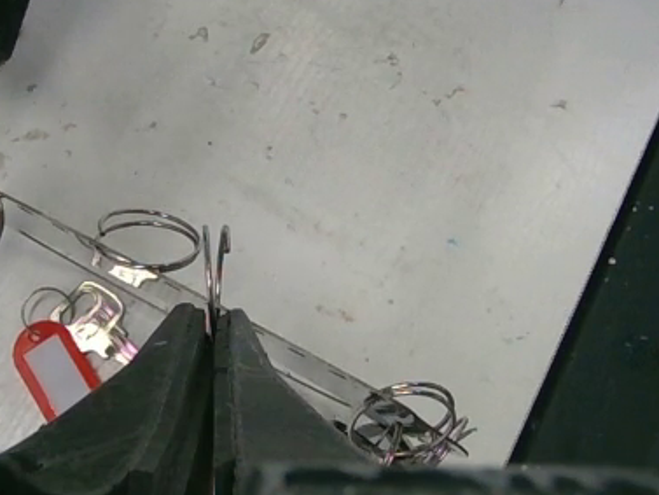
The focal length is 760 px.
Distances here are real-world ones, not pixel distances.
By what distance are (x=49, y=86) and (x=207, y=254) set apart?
93 millimetres

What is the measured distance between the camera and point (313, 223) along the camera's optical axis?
0.287m

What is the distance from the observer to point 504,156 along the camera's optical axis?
0.309 m

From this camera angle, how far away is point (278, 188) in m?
0.289

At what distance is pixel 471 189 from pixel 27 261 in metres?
0.171

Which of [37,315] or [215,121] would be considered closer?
[37,315]

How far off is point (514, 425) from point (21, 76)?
0.745 ft

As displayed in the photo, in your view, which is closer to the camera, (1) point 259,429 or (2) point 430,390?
(1) point 259,429

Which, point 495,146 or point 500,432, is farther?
point 495,146

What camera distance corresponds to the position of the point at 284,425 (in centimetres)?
8.6

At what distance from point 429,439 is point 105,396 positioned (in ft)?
0.643

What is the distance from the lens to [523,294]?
0.964ft

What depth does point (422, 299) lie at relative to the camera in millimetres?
286

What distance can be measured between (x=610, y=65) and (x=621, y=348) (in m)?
0.119

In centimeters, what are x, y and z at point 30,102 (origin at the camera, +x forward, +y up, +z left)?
(28.2, 5.6, 11.6)

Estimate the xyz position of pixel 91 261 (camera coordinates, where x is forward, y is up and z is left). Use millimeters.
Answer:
(269, -5, 87)

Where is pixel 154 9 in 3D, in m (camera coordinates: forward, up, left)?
(0.302, 0.097, 0.072)

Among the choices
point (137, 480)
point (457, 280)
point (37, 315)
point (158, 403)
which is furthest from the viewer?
point (457, 280)

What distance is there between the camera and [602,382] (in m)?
0.290

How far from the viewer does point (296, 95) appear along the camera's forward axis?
301mm

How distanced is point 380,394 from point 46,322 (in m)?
0.121

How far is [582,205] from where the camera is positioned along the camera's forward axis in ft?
1.014

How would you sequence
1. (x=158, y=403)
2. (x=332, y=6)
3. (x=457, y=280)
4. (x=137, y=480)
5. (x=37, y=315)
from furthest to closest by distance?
(x=332, y=6) > (x=457, y=280) > (x=37, y=315) > (x=158, y=403) > (x=137, y=480)
